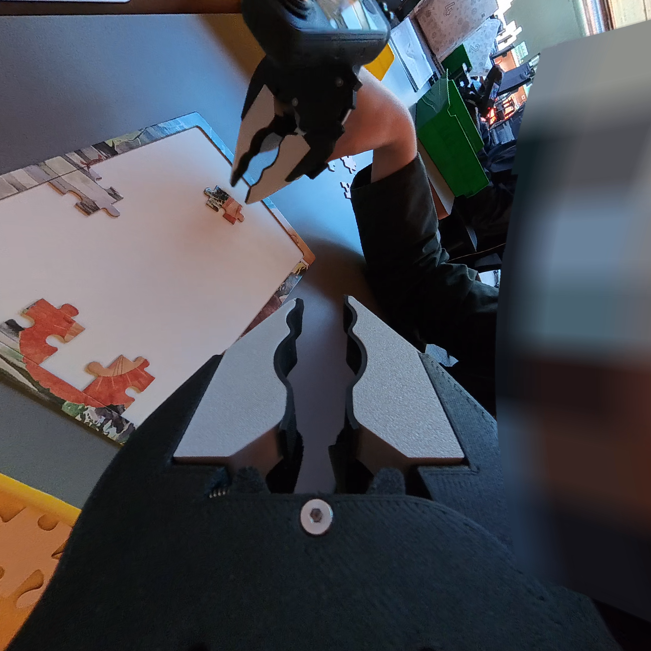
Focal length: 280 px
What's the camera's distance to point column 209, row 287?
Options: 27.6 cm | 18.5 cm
27.6 cm
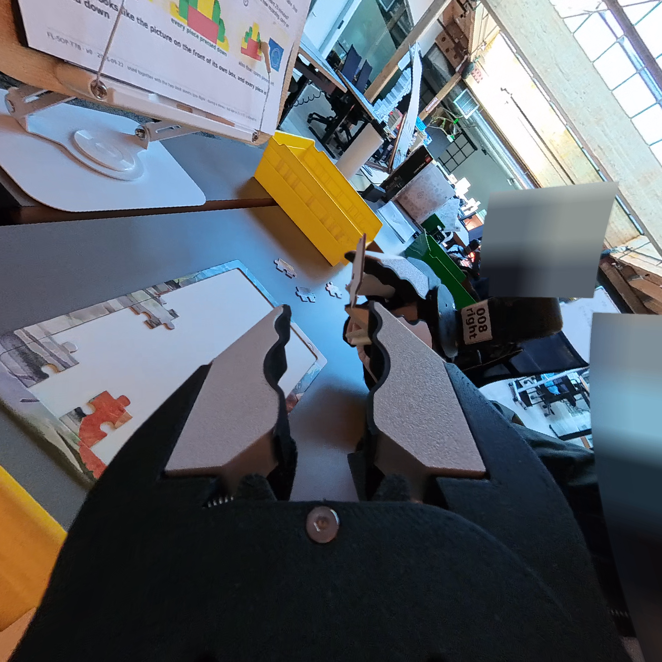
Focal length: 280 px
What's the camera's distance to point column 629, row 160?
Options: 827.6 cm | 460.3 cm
460.3 cm
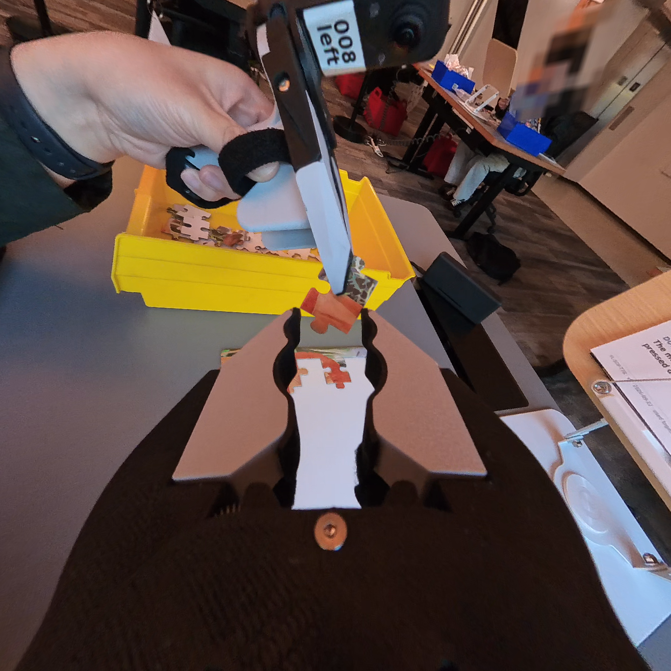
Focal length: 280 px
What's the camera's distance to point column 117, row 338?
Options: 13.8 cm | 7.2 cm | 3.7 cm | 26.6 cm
26.6 cm
